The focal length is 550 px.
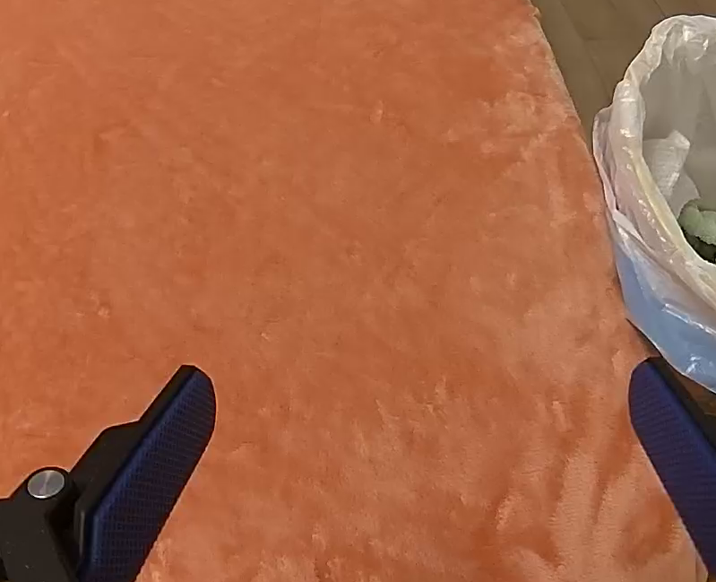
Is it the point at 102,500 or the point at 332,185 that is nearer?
the point at 102,500

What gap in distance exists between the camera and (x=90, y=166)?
34.3 centimetres

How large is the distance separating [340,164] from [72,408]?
0.676 feet

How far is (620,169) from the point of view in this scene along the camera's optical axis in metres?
0.24

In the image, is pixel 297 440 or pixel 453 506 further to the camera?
pixel 297 440

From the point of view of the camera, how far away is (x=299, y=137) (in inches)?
12.69

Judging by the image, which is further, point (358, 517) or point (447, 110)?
point (447, 110)

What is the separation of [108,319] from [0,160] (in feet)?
0.66

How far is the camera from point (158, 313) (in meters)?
0.29

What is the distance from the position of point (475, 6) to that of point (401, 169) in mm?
160

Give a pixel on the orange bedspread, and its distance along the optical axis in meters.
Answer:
(193, 93), 0.356 meters

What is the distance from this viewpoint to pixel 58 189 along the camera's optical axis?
0.34 metres

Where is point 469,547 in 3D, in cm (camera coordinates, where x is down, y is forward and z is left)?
(11.1, 21.5, -4.4)

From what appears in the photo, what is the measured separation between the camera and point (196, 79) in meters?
0.36

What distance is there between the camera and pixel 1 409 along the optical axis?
0.27 metres

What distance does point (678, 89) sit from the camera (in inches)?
11.81

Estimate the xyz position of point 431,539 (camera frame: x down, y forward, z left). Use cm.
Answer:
(10.8, 21.9, -2.9)

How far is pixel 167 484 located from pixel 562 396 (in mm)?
194
